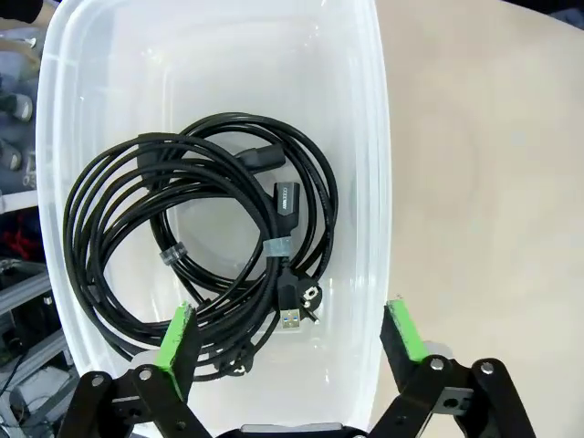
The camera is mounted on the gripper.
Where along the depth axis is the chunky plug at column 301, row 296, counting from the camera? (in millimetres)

~227 millimetres

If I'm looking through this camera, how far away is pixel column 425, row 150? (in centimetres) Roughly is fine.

~26 centimetres

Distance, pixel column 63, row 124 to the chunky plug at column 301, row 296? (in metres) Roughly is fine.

~0.21 metres

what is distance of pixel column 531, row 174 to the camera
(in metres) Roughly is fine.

~0.25 metres

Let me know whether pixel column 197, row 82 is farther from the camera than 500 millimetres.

nope

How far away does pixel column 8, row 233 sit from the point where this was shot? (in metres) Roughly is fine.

~1.14 metres

